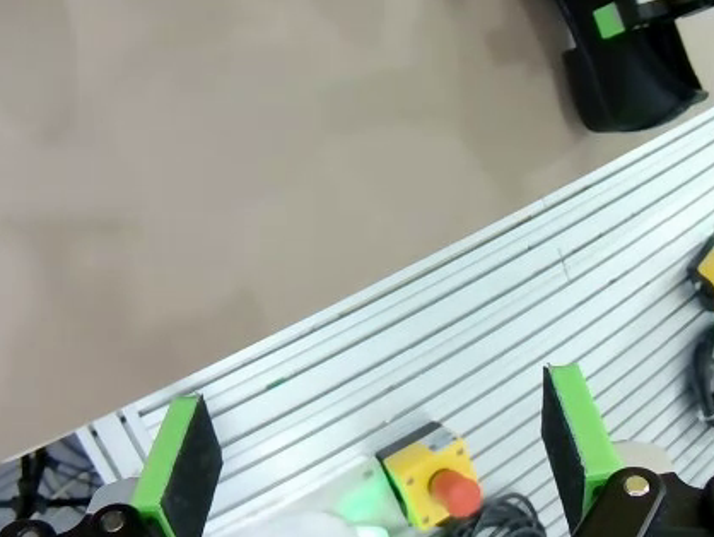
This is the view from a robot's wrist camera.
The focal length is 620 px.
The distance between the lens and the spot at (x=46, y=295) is 366 mm.
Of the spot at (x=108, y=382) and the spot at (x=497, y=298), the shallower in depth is the spot at (x=108, y=382).
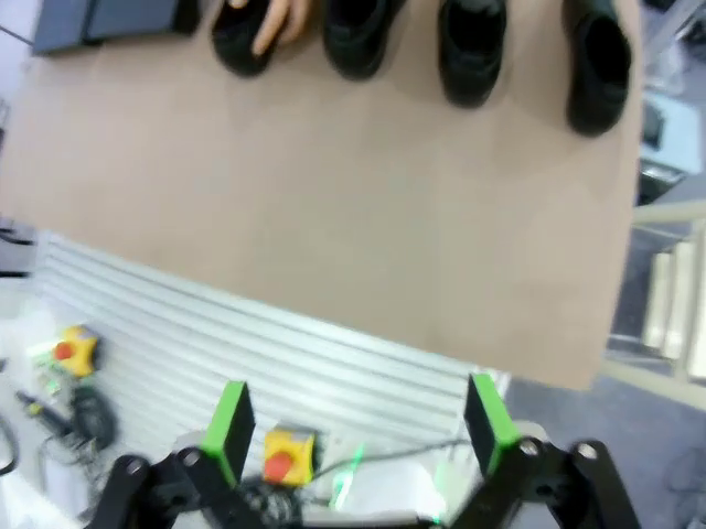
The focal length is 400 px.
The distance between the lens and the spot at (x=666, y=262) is 983 mm.
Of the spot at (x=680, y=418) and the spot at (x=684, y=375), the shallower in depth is the spot at (x=684, y=375).
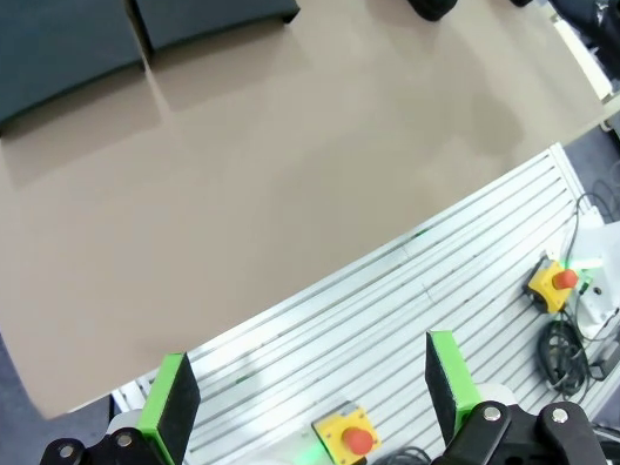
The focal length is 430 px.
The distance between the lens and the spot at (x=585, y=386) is 756 mm.
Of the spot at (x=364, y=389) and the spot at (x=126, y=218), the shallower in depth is the spot at (x=126, y=218).
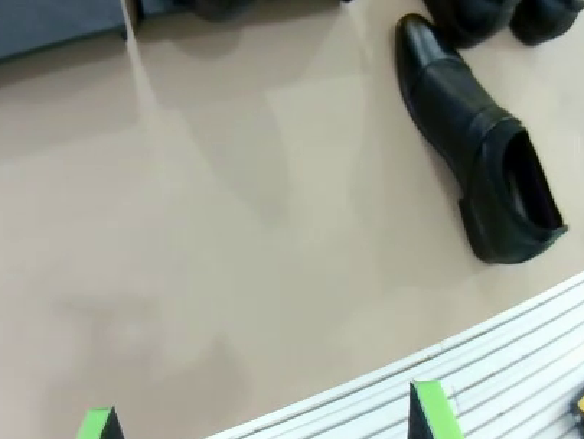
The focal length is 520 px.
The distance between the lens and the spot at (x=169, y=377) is 416 mm.
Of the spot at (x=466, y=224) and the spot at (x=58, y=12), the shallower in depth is the spot at (x=58, y=12).
